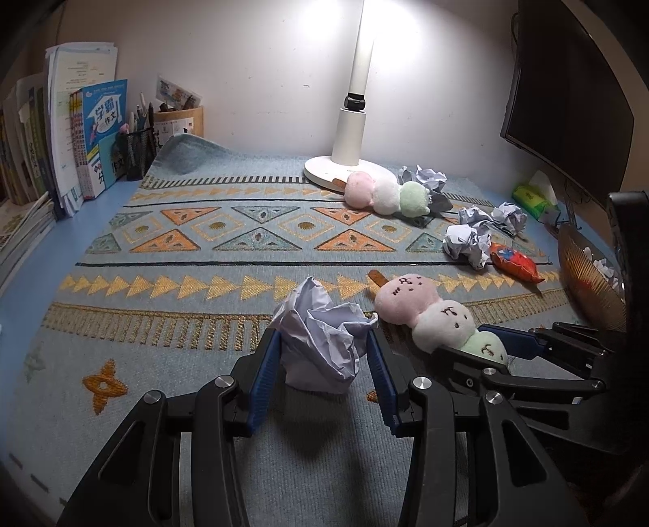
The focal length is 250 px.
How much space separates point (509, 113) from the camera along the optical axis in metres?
0.315

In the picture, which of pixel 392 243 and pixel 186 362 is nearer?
pixel 186 362

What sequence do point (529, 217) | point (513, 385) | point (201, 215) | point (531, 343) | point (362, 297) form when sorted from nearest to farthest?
1. point (513, 385)
2. point (531, 343)
3. point (362, 297)
4. point (201, 215)
5. point (529, 217)

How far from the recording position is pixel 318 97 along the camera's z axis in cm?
38.0

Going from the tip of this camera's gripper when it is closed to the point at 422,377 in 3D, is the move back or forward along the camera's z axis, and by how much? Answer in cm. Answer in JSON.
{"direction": "back", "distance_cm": 5.4}

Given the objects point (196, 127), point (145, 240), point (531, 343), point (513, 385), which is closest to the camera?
point (513, 385)

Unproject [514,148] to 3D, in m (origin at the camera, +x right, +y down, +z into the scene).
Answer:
(0.519, -0.328, 0.460)

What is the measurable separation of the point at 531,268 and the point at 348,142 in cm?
34.1

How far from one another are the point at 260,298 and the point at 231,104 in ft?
1.280

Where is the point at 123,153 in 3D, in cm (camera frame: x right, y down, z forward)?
(-37.2, -22.0, 32.0)

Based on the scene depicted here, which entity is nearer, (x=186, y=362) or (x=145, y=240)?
(x=186, y=362)

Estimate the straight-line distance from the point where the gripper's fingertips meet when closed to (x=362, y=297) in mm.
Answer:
78

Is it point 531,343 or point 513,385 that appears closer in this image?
point 513,385

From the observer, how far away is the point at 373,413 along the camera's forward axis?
0.128 m

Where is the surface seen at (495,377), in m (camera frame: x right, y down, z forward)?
(0.083, 0.051, 0.090)

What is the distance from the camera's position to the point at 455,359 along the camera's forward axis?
128 mm

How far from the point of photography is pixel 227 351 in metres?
0.148

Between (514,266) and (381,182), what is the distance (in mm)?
205

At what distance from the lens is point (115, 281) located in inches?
6.82

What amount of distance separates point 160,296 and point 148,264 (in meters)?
0.050

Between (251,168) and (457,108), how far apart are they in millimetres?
454

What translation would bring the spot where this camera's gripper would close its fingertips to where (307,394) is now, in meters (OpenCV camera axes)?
(-0.008, 0.038, 0.004)

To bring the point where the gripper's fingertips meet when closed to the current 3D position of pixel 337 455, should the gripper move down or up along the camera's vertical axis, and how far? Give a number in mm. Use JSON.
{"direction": "down", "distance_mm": 65}

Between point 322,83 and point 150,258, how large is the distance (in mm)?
405

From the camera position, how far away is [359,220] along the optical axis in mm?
293

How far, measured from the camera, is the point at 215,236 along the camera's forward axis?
23.9 centimetres

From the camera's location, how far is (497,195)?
0.528 metres
